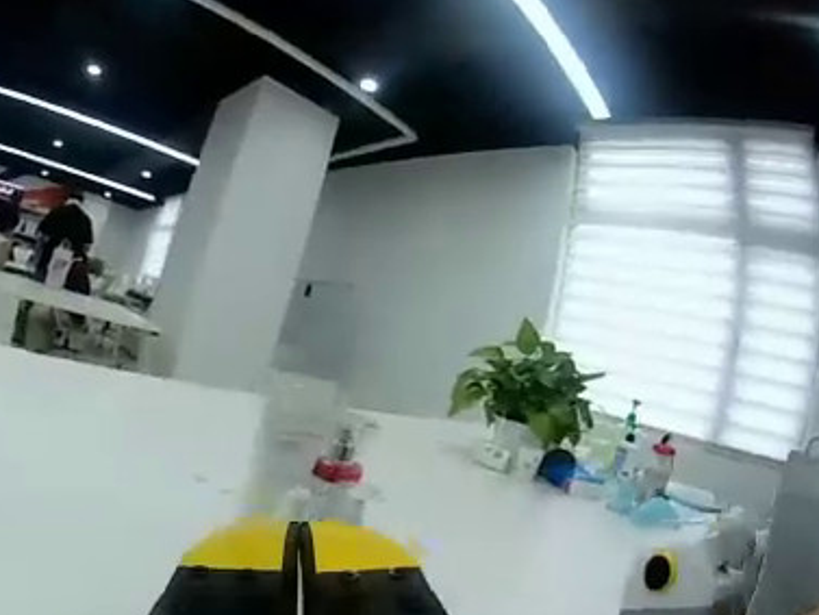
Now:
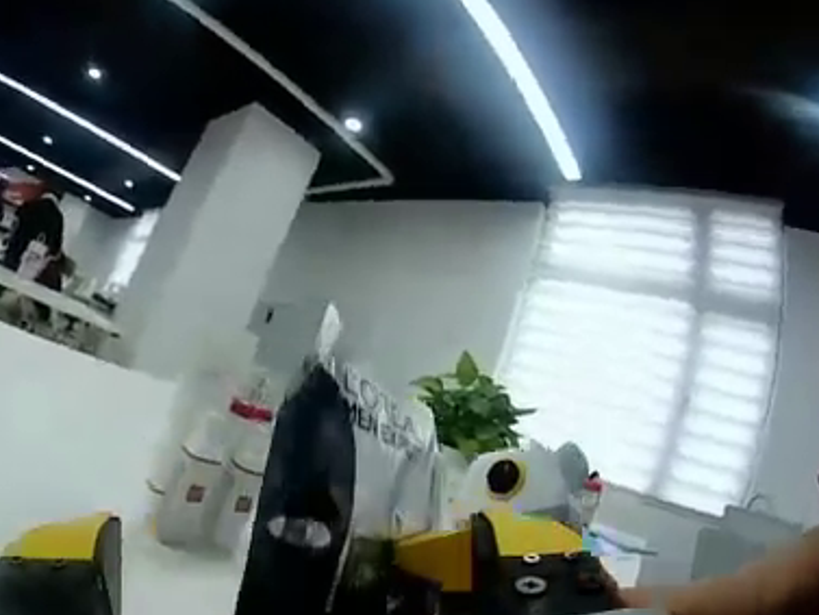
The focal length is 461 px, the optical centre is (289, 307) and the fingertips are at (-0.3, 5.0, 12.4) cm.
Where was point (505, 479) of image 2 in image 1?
[660, 573]
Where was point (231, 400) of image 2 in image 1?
[314, 463]
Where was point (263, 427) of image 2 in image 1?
[353, 490]
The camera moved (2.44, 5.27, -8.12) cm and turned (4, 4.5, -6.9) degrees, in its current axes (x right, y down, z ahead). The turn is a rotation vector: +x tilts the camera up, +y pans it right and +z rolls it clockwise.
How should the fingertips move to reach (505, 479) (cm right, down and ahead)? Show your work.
Same point in image 1: (660, 573)
Lens distortion: too large to triangulate
Depth by eye ≈ 24.3 cm
Right of the camera ≈ 13.0 cm
Down from the camera ≈ 10.4 cm
From the fingertips = (right, down, depth) − fingertips = (13.0, 10.4, 24.3) − (-0.3, 5.0, 12.4) = (13.3, 5.4, 11.9) cm
Between the fingers? no
